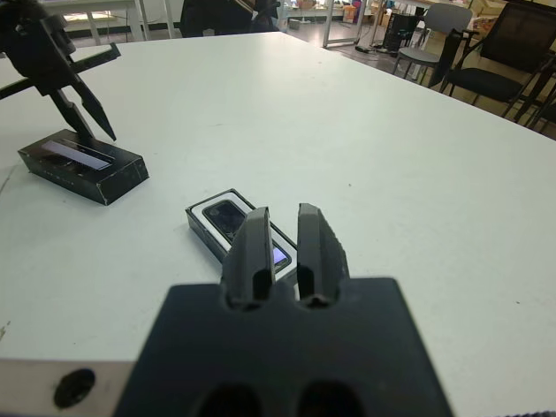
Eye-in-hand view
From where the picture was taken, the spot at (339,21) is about 414.3 centimeters away.
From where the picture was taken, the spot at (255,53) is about 67.6 centimeters away.
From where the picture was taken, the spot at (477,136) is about 41.6 centimeters away.
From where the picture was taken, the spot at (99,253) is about 21.5 centimeters away.
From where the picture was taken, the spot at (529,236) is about 25.6 centimeters away.
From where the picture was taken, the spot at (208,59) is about 61.3 centimeters away.
